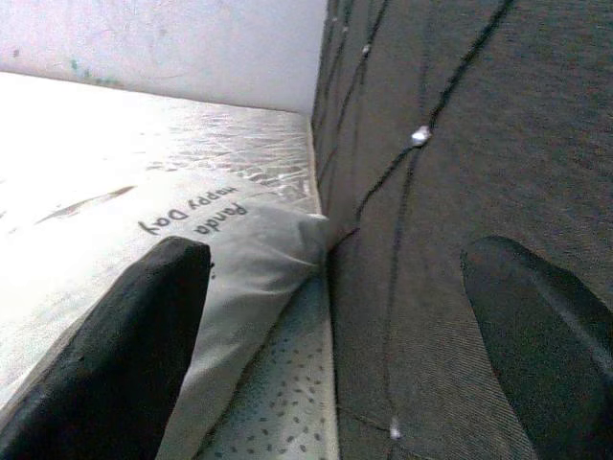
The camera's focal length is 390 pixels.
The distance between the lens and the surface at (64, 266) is 36.9 centimetres.
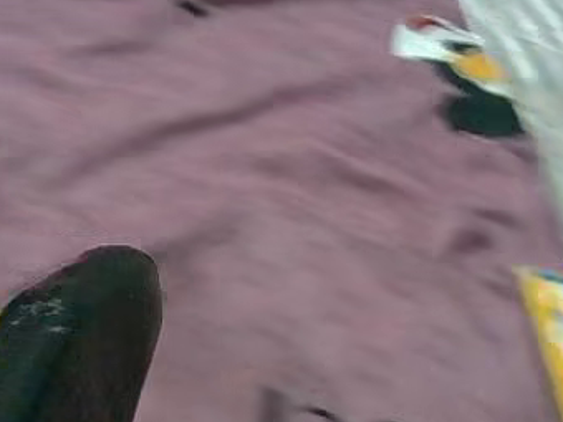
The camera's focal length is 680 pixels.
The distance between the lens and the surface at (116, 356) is 8.5 centimetres.
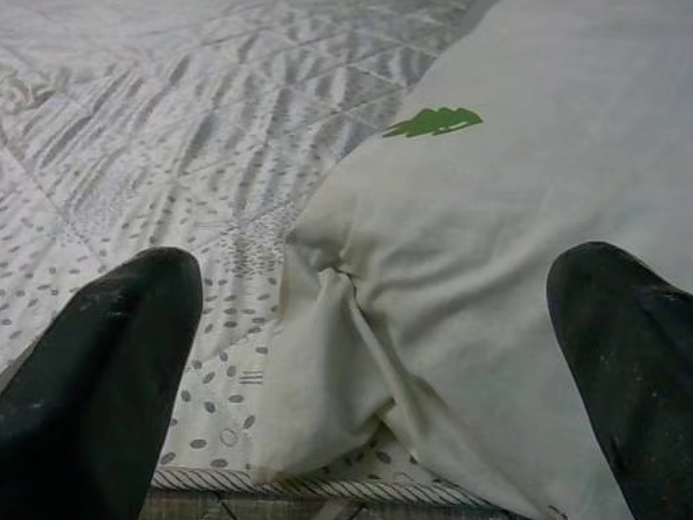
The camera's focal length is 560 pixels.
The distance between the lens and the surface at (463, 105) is 29.2 centimetres.
